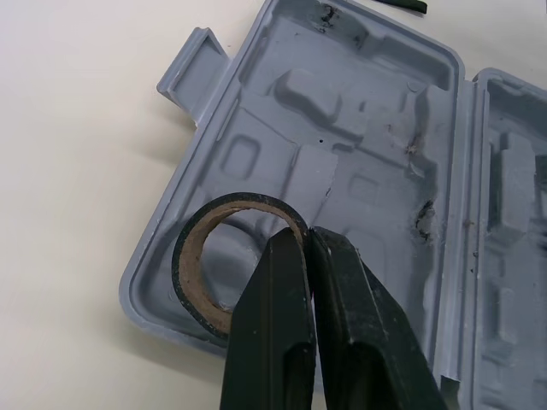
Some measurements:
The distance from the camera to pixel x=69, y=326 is 0.12 m.
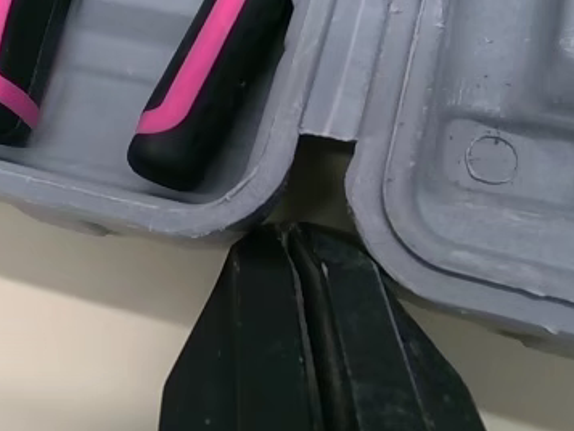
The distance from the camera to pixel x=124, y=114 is 0.11 m.
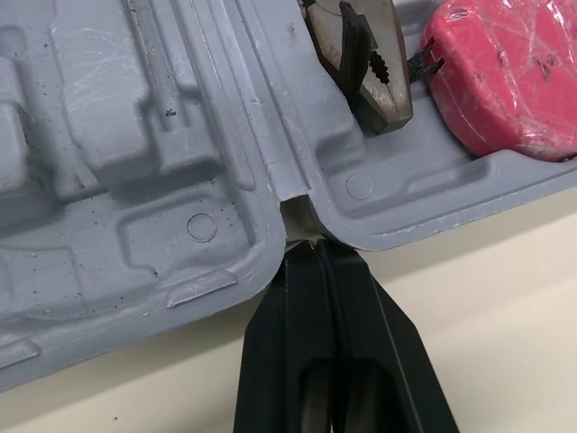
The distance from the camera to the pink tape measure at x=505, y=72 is 0.10 m.
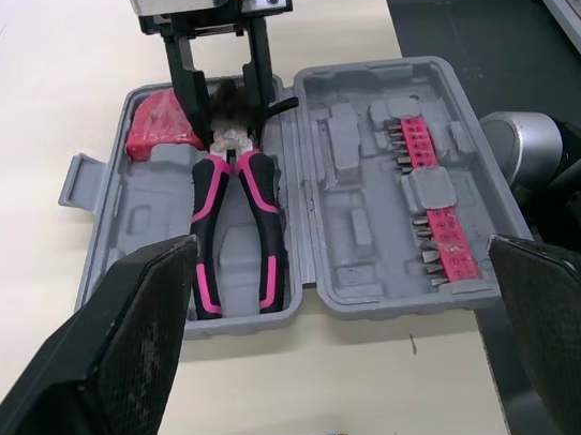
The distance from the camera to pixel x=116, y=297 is 0.07 m.
